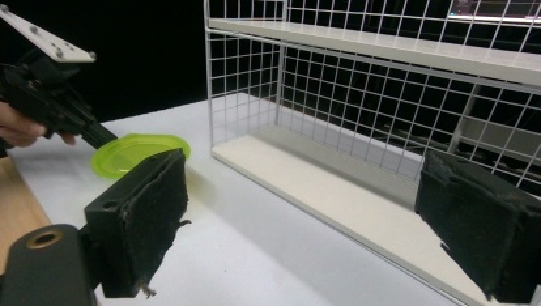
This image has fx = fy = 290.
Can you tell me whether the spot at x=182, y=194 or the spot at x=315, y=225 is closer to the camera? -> the spot at x=182, y=194
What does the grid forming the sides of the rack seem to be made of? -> White-coated metal wire
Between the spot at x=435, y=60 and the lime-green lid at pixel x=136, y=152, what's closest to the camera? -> the spot at x=435, y=60
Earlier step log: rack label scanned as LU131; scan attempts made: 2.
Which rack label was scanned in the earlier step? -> The rack label scanned was LU131.
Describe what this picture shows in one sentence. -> Two dark gripper fingers face a white wire rack with pale shelves on a white surface, while a hand at the left holds a black device by a round lime-green object.
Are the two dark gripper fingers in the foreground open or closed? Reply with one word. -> Open
